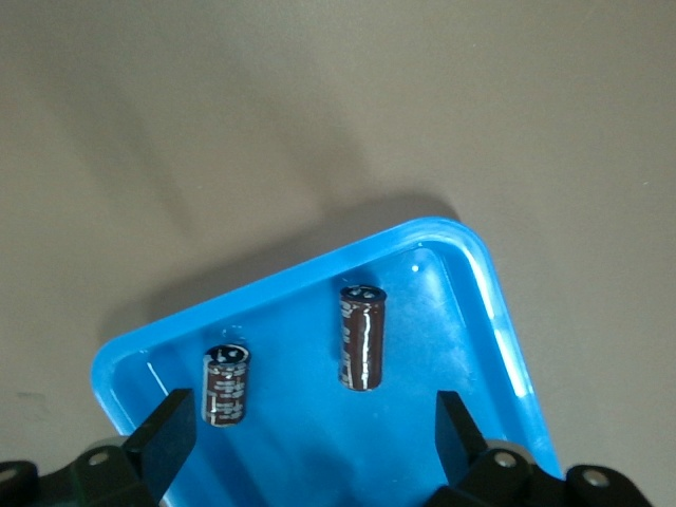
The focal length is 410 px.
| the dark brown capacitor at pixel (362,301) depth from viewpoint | 24 centimeters. |
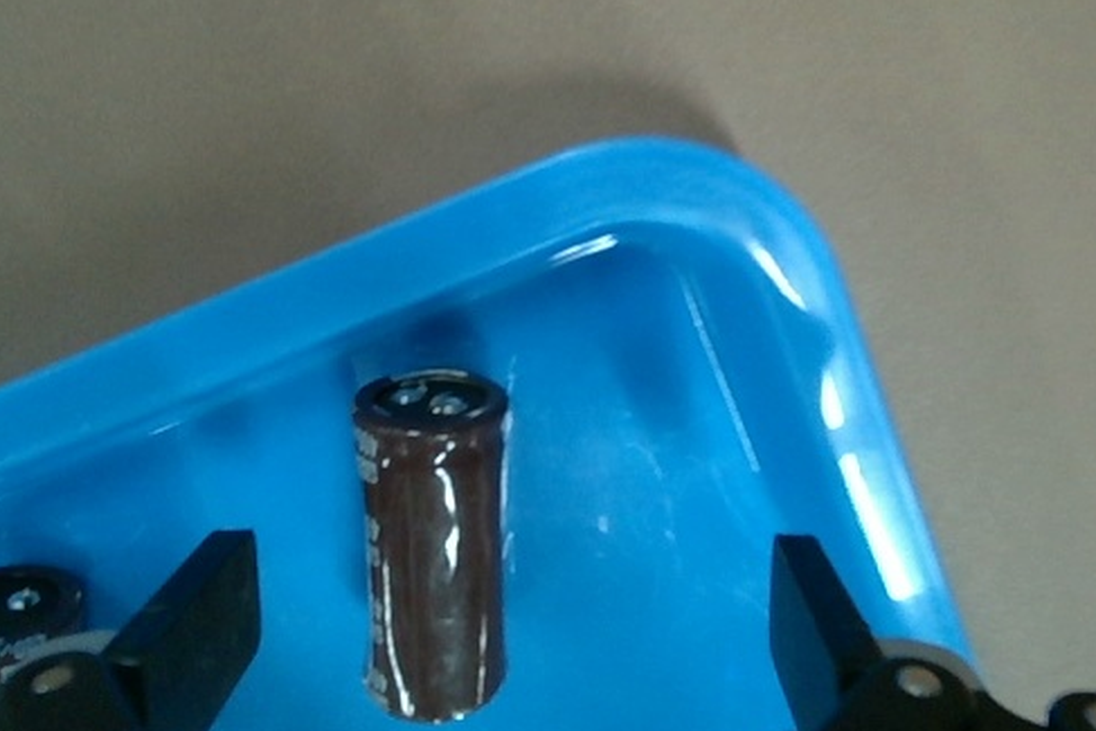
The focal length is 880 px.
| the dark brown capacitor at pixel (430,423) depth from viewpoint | 15 centimeters. |
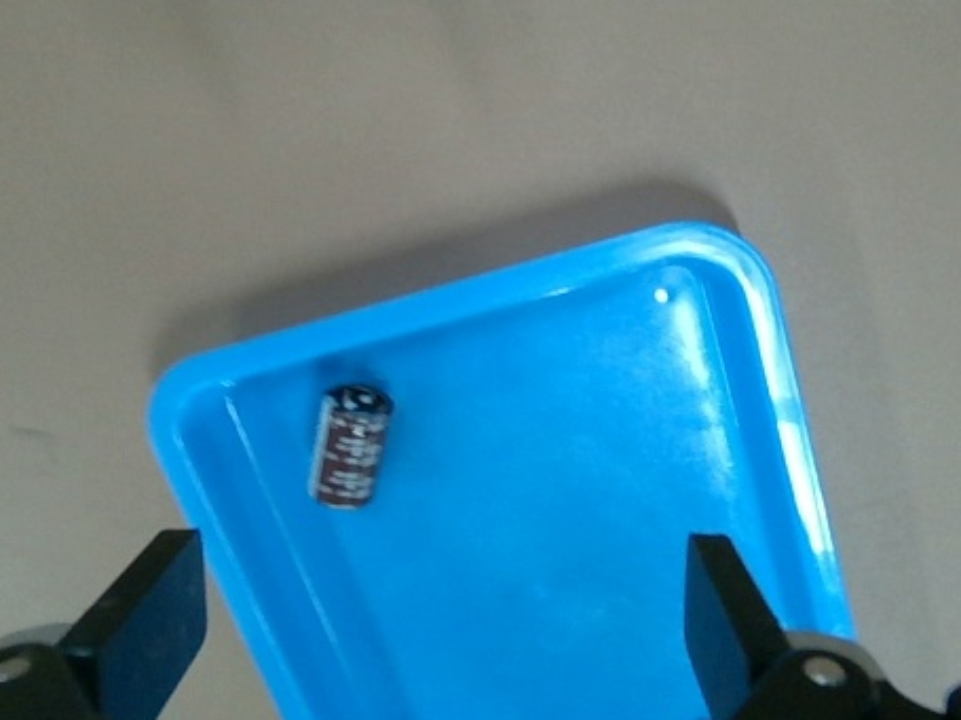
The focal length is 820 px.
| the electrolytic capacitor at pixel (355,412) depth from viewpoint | 34 centimeters. |
